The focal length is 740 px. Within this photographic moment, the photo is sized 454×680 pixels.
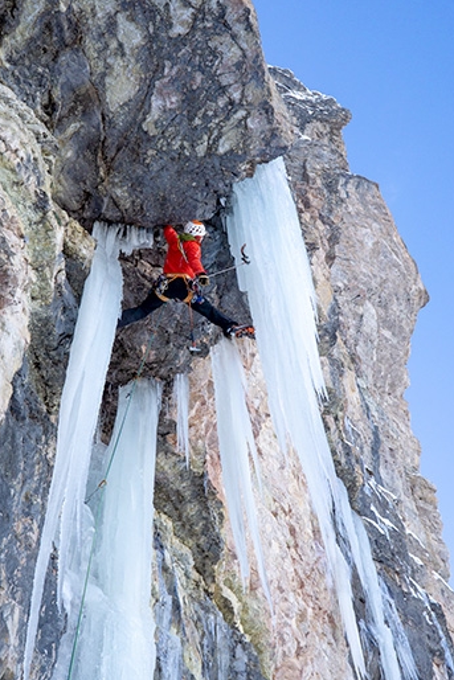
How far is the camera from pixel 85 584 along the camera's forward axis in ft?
16.7

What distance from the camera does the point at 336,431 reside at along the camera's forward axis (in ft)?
31.6

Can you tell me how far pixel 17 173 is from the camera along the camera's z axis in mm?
4580

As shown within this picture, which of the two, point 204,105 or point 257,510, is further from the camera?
point 257,510

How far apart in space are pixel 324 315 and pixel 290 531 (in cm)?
292

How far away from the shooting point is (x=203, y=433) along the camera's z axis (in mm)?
7507

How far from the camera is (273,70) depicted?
45.8ft

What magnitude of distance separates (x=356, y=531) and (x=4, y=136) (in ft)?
23.3

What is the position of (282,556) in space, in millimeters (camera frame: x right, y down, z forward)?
(603, 2375, 8178)

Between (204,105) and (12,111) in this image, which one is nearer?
(12,111)

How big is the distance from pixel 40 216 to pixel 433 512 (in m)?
13.4

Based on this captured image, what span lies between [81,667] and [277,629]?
3.36 m

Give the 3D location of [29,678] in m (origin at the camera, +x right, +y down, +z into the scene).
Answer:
(-1.11, 1.90, 4.10)

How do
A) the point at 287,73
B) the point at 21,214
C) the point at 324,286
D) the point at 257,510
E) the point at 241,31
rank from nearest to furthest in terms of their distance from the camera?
the point at 21,214
the point at 241,31
the point at 257,510
the point at 324,286
the point at 287,73

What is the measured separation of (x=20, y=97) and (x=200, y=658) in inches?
190

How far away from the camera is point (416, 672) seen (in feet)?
32.5

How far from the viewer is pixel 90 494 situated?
612 cm

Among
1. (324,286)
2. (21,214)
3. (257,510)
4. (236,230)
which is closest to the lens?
(21,214)

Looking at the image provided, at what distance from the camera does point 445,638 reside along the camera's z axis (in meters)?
10.7

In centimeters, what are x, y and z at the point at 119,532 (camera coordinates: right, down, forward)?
(-83, 148, 566)

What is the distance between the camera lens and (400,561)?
10.5m

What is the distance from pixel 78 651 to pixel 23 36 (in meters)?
4.18
